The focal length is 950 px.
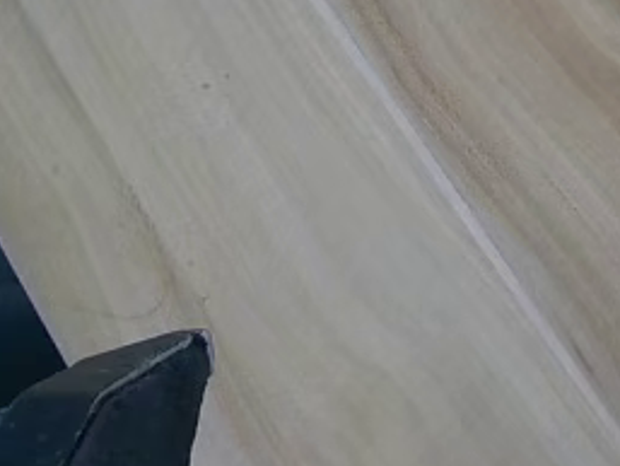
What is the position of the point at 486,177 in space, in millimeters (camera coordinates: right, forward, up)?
(42, 222, 13)

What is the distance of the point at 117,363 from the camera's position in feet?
0.303

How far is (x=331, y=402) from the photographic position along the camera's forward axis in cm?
20.8

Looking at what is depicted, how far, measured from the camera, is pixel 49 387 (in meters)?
0.085

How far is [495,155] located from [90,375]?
6.06 inches

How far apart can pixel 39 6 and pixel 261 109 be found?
61mm

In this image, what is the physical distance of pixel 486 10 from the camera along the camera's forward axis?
236 millimetres

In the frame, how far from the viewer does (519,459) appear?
0.201 m

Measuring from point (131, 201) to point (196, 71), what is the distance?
3.6cm

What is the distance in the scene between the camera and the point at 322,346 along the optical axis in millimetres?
213

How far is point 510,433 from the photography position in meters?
0.203

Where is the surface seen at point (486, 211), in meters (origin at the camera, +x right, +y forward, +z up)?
(0.042, 0.220, 0.005)

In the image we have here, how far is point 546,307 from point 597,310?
12 millimetres

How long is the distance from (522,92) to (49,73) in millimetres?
114

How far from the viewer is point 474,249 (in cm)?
21.7

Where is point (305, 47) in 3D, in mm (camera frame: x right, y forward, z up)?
(-1, 237, 46)

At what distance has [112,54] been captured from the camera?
239 millimetres

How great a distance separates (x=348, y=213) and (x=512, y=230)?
0.039m
